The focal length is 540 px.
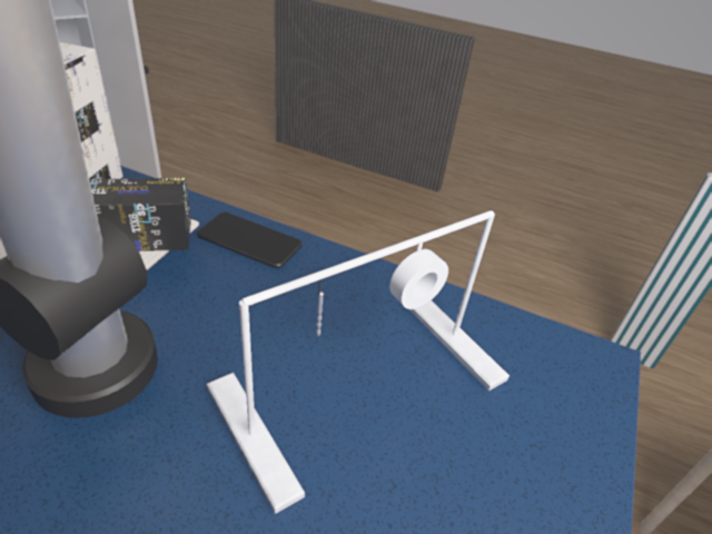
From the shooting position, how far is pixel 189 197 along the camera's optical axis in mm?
861

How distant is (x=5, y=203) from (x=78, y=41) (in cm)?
212.2

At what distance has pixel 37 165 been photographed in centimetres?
38.7

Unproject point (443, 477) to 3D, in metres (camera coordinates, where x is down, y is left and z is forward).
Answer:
(0.209, -0.087, 0.531)

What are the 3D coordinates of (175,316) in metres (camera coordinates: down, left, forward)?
(0.061, 0.224, 0.662)

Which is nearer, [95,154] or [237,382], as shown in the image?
[237,382]

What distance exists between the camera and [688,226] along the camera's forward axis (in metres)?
1.44

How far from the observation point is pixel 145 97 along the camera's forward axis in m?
1.85

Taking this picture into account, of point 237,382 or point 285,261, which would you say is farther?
point 285,261

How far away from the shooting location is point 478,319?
0.71 metres

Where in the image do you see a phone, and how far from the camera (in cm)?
(250, 239), 77.9 cm

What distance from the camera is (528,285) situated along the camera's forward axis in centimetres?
200.5

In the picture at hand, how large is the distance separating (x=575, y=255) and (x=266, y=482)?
1.96 meters

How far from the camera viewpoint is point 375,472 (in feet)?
1.74

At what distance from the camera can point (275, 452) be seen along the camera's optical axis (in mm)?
522

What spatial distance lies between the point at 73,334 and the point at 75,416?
4.55 inches

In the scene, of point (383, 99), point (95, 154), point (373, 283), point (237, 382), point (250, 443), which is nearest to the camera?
point (250, 443)

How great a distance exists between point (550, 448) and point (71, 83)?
0.75 m

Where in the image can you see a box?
[146,210]
